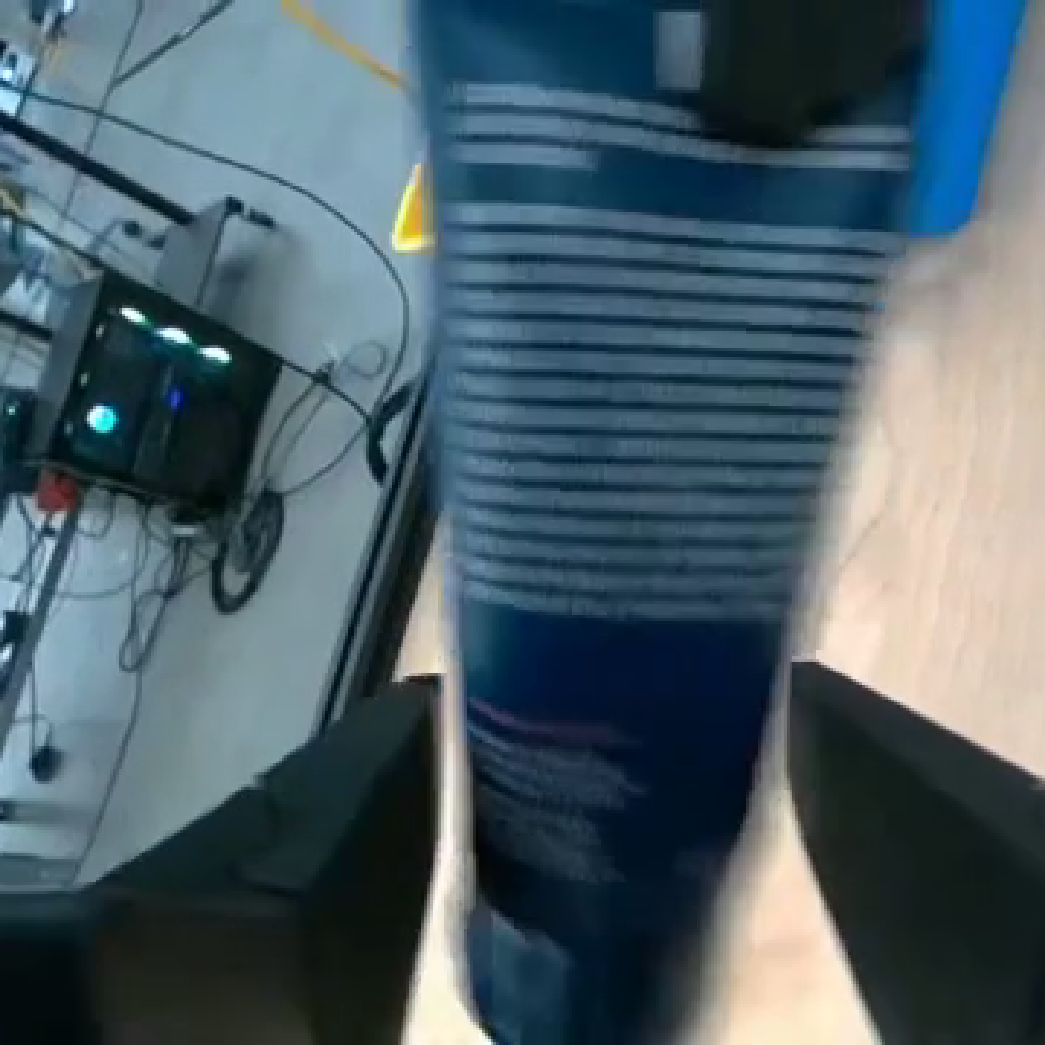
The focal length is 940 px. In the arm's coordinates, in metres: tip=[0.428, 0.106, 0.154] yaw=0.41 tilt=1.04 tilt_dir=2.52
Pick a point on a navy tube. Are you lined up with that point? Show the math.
Navy tube: at (645, 552)
Going straight down, the gripper lands at: (1028, 855)
Gap right in the picture ~ 0.024 m (measured in the arm's xy plane; from this camera angle, the point appears left of the landing spot)
Gap up in the picture ~ 0.000 m
Picture right, in the arm's axes = (cos(yaw), sin(yaw)) = (cos(0.41), sin(0.41)) = (0.917, 0.399)
Picture up, in the arm's axes = (-sin(yaw), cos(yaw)) = (-0.399, 0.917)
Move = gap right * picture right + gap up * picture up = 0.024 * (0.917, 0.399) + 0.000 * (-0.399, 0.917) = (0.022, 0.010) m
New position = tip + move = (0.428, 0.106) + (0.022, 0.010) = (0.450, 0.116) m
Distance to move = sqrt(0.022**2 + 0.010**2) = 0.024 m
Lined up (within 0.02 m)? 0.024 >= 0.02, so no
